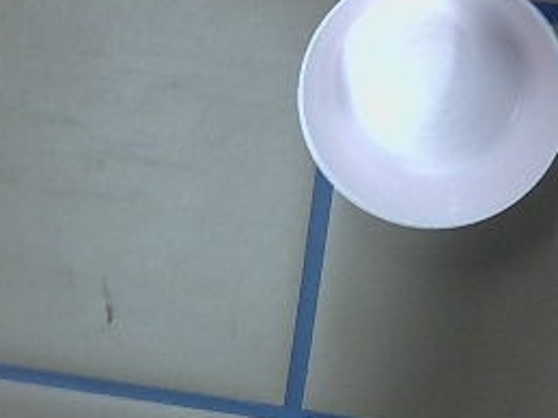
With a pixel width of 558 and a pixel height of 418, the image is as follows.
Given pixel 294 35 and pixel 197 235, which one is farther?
pixel 197 235

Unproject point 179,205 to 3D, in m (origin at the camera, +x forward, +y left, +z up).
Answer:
(0.527, 0.050, 0.002)

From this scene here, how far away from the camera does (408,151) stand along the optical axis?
1.614 ft

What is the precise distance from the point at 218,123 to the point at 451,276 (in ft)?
0.465

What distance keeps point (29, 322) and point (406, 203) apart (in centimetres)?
22.2

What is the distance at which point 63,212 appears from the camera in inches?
21.17

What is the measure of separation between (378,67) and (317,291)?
0.125 m

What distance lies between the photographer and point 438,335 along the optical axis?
529mm

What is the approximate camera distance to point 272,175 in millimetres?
514

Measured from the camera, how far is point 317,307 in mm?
534

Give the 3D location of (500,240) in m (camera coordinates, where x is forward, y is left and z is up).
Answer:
(0.506, -0.113, -0.016)

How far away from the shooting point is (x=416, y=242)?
51.4cm

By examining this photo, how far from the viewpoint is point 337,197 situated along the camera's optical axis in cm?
51.3

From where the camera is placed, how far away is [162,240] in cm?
53.5

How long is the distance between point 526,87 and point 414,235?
98mm

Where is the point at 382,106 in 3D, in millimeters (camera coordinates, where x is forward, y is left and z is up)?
(488, -50, 50)

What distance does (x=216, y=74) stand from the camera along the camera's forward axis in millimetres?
501

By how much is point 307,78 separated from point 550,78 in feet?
0.360

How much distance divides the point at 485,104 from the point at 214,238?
15.6cm

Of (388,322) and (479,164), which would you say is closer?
(479,164)
